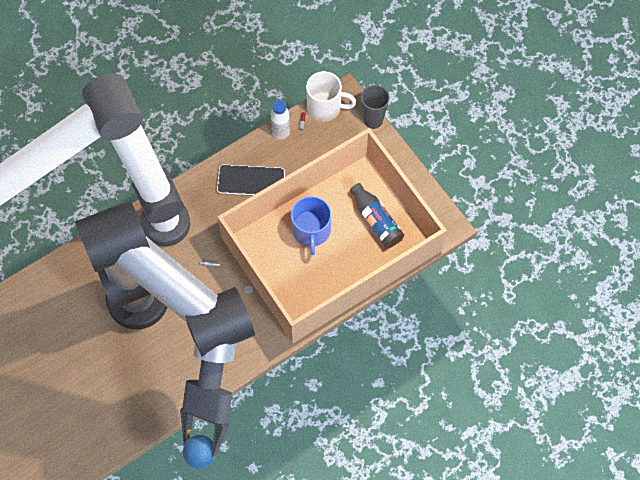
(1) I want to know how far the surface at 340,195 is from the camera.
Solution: approx. 2.83 m
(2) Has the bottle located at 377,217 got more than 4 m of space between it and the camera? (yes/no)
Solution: no
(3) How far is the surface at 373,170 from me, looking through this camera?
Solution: approx. 2.85 m
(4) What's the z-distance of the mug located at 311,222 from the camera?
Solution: approx. 2.80 m
